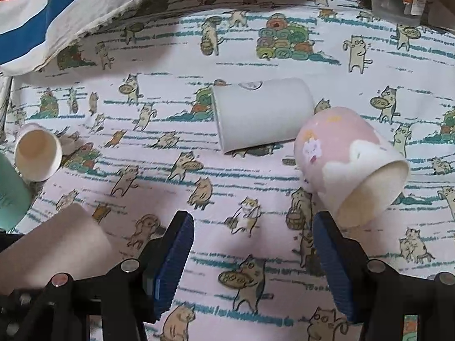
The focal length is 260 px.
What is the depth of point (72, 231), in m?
0.14
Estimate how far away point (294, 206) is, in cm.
24.3
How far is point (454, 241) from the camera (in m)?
0.19
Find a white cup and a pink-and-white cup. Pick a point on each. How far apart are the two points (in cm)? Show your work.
White cup: pixel (270, 110), depth: about 27.5 cm
Pink-and-white cup: pixel (353, 168), depth: about 18.2 cm
Offset across the image: about 8.0 cm
Depth offset = 27.5 - 18.2 = 9.3 cm
Total distance = sqrt(offset across the image^2 + depth offset^2) = sqrt(8.0^2 + 9.3^2) = 12.3 cm
